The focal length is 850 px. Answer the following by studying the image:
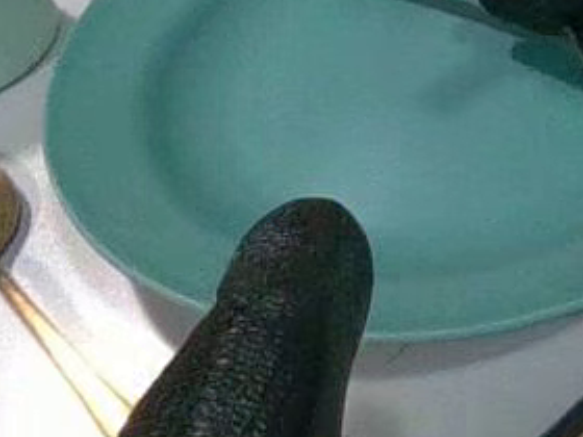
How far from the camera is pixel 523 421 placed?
0.19 meters

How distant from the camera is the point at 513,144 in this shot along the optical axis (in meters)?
0.24

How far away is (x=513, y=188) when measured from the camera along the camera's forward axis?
229mm

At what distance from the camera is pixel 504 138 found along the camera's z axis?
0.24 meters

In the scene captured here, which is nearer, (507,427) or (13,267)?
(507,427)

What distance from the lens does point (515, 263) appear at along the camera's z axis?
0.21 m

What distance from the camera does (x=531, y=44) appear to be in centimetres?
26.1

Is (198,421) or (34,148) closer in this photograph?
(198,421)

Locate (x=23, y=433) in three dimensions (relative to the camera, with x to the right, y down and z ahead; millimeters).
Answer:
(-67, 54, 229)

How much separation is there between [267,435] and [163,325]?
174 millimetres

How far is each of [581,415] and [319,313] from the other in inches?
5.22

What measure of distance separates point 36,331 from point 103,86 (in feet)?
0.25

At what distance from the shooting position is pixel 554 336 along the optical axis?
0.649 ft

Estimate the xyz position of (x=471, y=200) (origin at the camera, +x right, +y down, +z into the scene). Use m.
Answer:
(0.050, -0.005, 0.230)

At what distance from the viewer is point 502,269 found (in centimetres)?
20.9

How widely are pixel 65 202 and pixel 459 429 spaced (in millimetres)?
115

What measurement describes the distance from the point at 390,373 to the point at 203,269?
52mm

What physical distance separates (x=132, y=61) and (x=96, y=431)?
11.6cm

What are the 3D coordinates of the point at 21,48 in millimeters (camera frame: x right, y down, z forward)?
(-98, -63, 324)

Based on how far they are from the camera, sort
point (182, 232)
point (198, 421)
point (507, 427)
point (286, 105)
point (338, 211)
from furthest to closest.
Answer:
point (286, 105) > point (182, 232) > point (507, 427) > point (338, 211) > point (198, 421)

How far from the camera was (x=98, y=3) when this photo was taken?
0.942ft

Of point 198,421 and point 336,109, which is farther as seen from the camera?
point 336,109

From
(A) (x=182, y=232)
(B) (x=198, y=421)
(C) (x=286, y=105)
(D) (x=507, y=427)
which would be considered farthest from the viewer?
(C) (x=286, y=105)
